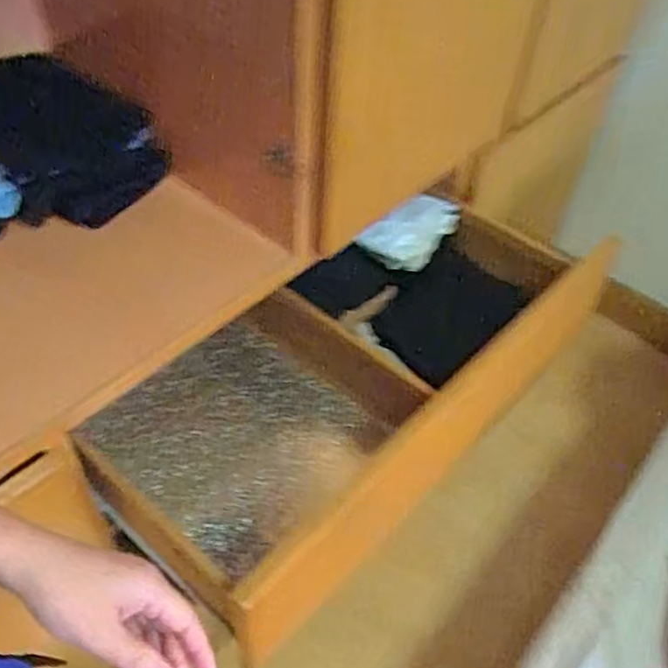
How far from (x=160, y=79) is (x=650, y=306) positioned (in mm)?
1214

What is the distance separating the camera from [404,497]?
0.952m

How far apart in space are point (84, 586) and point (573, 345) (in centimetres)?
138.6

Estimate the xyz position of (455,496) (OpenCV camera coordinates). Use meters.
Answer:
(0.257, 0.348, 1.386)

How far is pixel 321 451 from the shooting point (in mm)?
966

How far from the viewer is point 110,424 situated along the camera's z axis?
977 mm

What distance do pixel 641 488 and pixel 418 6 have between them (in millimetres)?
827

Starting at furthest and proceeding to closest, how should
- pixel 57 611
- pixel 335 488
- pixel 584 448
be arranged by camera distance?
pixel 584 448 > pixel 335 488 > pixel 57 611

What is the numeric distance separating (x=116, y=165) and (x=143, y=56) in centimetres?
14.7

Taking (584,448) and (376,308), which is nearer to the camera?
(376,308)

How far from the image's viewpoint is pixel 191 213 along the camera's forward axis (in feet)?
3.119

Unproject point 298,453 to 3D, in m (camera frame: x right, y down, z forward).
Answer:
(-0.052, 0.178, 0.964)

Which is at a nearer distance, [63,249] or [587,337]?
[63,249]

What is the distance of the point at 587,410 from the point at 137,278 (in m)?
1.055

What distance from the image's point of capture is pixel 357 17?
2.738 feet

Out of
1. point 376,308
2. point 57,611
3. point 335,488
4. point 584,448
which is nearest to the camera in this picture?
point 57,611

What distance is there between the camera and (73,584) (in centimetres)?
36.3

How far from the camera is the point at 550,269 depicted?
3.719 ft

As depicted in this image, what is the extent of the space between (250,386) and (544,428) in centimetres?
74.7

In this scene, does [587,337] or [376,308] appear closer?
[376,308]

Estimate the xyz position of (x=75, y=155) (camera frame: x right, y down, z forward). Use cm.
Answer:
(-36.6, -24.8, 97.2)

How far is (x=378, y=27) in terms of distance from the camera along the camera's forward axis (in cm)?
83.2

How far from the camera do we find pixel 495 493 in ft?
4.555
